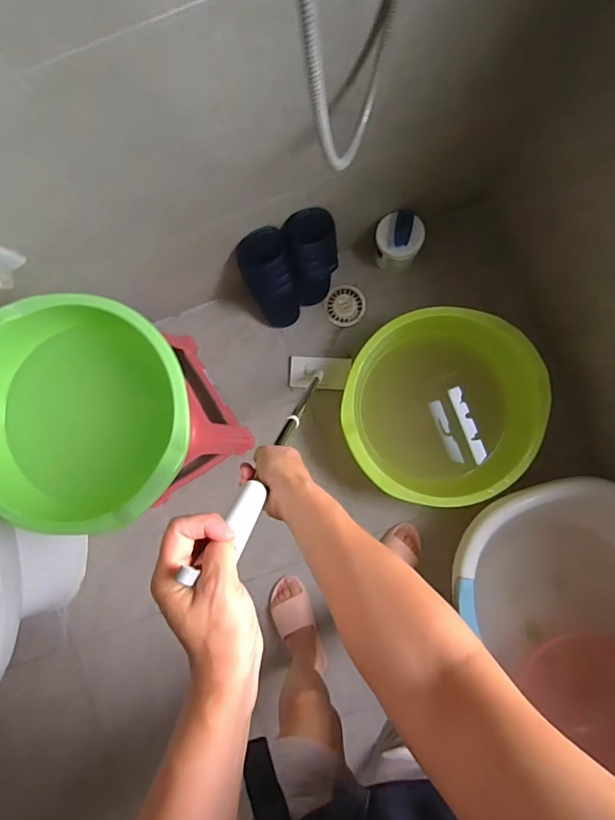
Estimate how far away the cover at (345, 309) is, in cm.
124.7
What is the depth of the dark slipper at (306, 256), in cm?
108.0
